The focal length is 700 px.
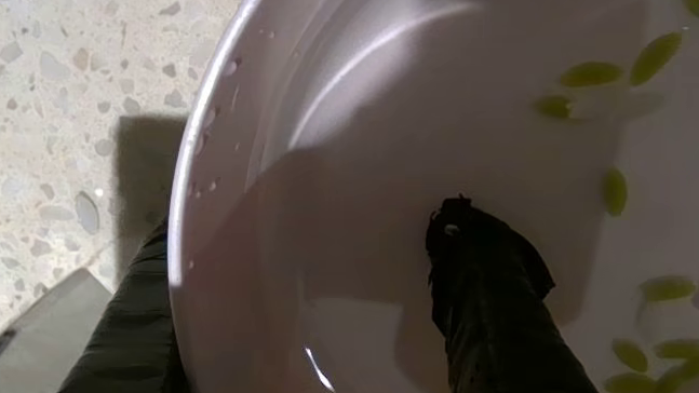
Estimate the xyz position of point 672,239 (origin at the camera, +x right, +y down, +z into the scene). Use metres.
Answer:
(0.063, 0.009, 0.149)

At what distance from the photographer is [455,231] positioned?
0.13 metres

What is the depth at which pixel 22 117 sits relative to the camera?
0.11m

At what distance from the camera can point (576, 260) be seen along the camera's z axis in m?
0.15

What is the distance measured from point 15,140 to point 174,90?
0.03m

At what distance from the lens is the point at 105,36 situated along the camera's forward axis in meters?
0.11

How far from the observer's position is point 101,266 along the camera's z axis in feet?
0.42

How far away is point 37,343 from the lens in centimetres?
13.5

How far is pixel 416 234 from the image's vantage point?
140 mm

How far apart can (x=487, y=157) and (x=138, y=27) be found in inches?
2.66

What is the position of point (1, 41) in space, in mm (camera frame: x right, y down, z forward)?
(-54, -24, 107)

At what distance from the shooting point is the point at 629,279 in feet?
0.50

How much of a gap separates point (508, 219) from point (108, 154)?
0.251 ft

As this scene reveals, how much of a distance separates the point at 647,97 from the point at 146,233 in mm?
93

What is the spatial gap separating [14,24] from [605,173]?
10.8 centimetres

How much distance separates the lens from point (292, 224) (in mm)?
131

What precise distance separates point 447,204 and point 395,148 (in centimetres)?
1.5

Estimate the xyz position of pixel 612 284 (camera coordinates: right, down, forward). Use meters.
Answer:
(0.052, 0.018, 0.151)
